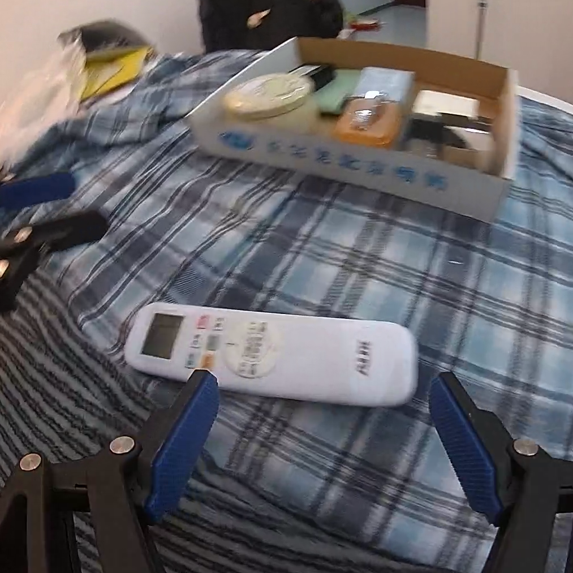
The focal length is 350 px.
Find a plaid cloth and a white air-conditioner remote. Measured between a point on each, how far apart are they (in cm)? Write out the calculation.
Plaid cloth: at (492, 302), depth ≈ 17.1 cm
White air-conditioner remote: at (277, 353), depth ≈ 15.1 cm
Offset across the image ≈ 11.4 cm
Depth offset = 17.1 - 15.1 = 2.0 cm
Total distance = √(offset across the image² + depth offset²) = √(11.4² + 2.0²) = 11.6 cm
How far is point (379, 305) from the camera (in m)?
0.178
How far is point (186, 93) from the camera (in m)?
0.325
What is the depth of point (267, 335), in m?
0.156
